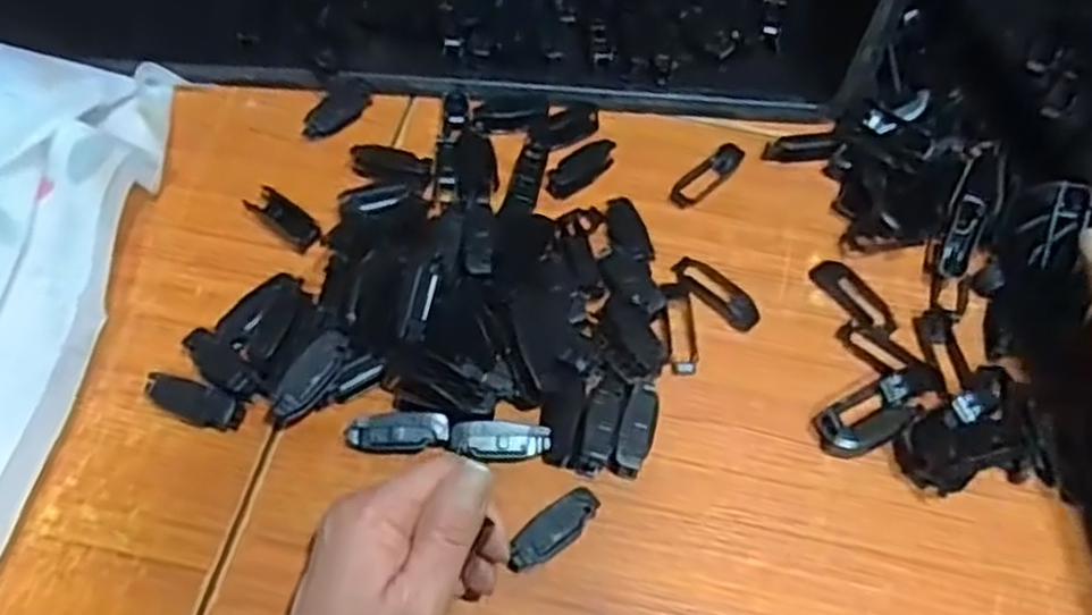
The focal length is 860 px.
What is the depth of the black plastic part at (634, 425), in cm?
43.6
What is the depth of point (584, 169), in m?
0.524
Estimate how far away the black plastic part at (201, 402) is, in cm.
42.8
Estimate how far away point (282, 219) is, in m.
0.484
